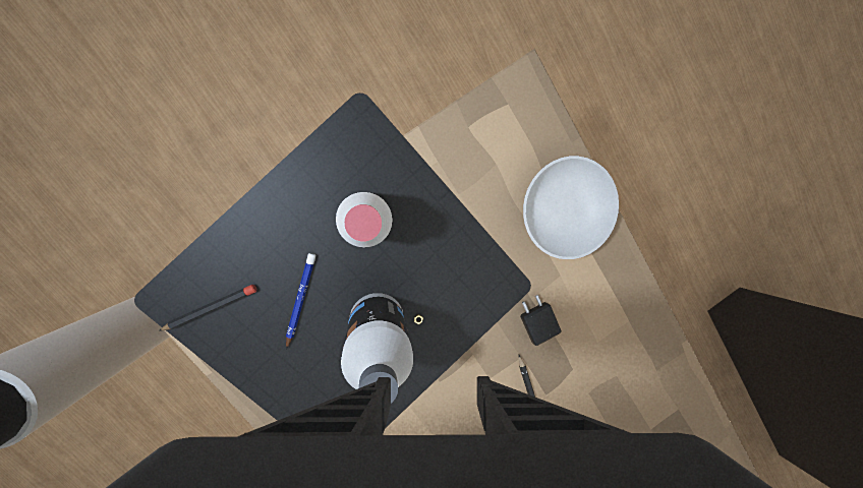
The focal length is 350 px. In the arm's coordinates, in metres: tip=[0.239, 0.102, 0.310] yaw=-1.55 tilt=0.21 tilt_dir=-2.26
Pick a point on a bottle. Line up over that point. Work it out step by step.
Bottle: pixel (377, 344)
Spot straight below the gripper: (397, 273)
Gap right in the picture: about -0.027 m
Gap up in the picture: about -0.032 m
Picture right, in the arm's axes = (cos(yaw), sin(yaw)) = (cos(-1.55), sin(-1.55)) = (0.021, -1.000)
Picture up, in the arm's axes = (-sin(yaw), cos(yaw)) = (1.000, 0.021)
Move = gap right * picture right + gap up * picture up = -0.027 * (0.021, -1.000) + (-0.032) * (1.000, 0.021) = (-0.033, 0.026) m
Target = tip + move = (0.239, 0.102) + (-0.033, 0.026) = (0.206, 0.128) m
Distance to move = sqrt((-0.033)^2 + 0.026^2) = 0.042 m
Lined up before moving (within 0.02 m)? 0.042 >= 0.02, so no
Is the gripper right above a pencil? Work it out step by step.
Pencil: pixel (300, 298)
Spot straight below the gripper: (397, 273)
Gap right in the picture: about -0.110 m
Gap up in the picture: about -0.022 m
Picture right, in the arm's axes = (cos(yaw), sin(yaw)) = (cos(-1.55), sin(-1.55)) = (0.021, -1.000)
Picture up, in the arm's axes = (-sin(yaw), cos(yaw)) = (1.000, 0.021)
Move = gap right * picture right + gap up * picture up = -0.110 * (0.021, -1.000) + (-0.022) * (1.000, 0.021) = (-0.024, 0.110) m
Target = tip + move = (0.239, 0.102) + (-0.024, 0.110) = (0.215, 0.212) m
Distance to move = sqrt((-0.024)^2 + 0.110^2) = 0.113 m
Lined up (within 0.02 m)? 0.113 >= 0.02, so no
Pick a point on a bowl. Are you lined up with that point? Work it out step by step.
Bowl: pixel (571, 207)
Spot straight below the gripper: (397, 273)
Gap right in the picture: about 0.218 m
Gap up in the picture: about 0.075 m
Picture right, in the arm's axes = (cos(yaw), sin(yaw)) = (cos(-1.55), sin(-1.55)) = (0.021, -1.000)
Picture up, in the arm's axes = (-sin(yaw), cos(yaw)) = (1.000, 0.021)
Move = gap right * picture right + gap up * picture up = 0.218 * (0.021, -1.000) + 0.075 * (1.000, 0.021) = (0.080, -0.216) m
Target = tip + move = (0.239, 0.102) + (0.080, -0.216) = (0.319, -0.114) m
Distance to move = sqrt(0.080^2 + (-0.216)^2) = 0.230 m
Lined up (within 0.02 m)? 0.230 >= 0.02, so no
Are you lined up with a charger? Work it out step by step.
Charger: pixel (540, 322)
Spot straight below the gripper: (397, 273)
Gap right in the picture: about 0.178 m
Gap up in the picture: about -0.069 m
Picture right, in the arm's axes = (cos(yaw), sin(yaw)) = (cos(-1.55), sin(-1.55)) = (0.021, -1.000)
Picture up, in the arm's axes = (-sin(yaw), cos(yaw)) = (1.000, 0.021)
Move = gap right * picture right + gap up * picture up = 0.178 * (0.021, -1.000) + (-0.069) * (1.000, 0.021) = (-0.065, -0.179) m
Target = tip + move = (0.239, 0.102) + (-0.065, -0.179) = (0.174, -0.077) m
Distance to move = sqrt((-0.065)^2 + (-0.179)^2) = 0.190 m
Lined up (within 0.02 m)? 0.190 >= 0.02, so no
